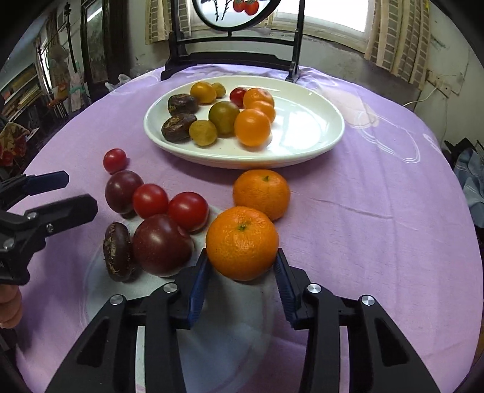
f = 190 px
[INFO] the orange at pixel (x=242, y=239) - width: 1.7 in
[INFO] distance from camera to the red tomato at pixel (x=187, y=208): 4.9 in
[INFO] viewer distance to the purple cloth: 5.9 in
